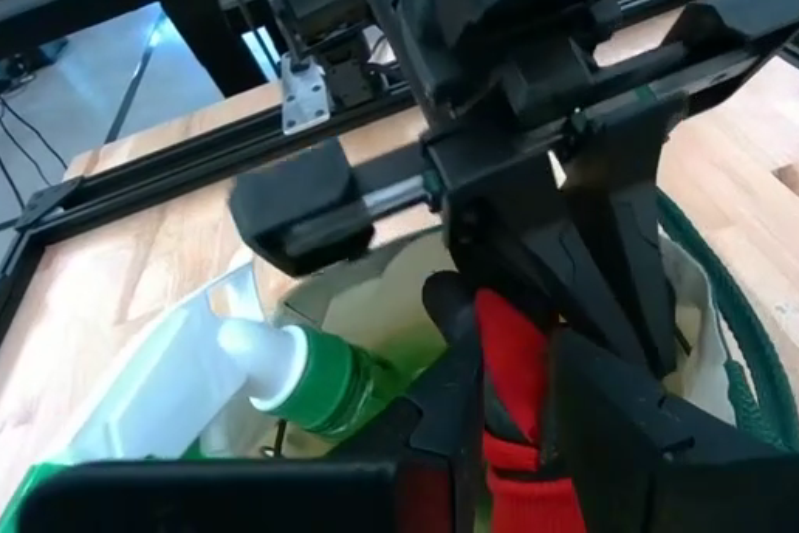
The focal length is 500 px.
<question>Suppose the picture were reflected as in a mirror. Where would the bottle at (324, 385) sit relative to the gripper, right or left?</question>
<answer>right</answer>
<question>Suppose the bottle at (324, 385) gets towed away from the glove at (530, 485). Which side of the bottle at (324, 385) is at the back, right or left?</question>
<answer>right</answer>
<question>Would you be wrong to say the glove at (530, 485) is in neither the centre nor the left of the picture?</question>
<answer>no</answer>
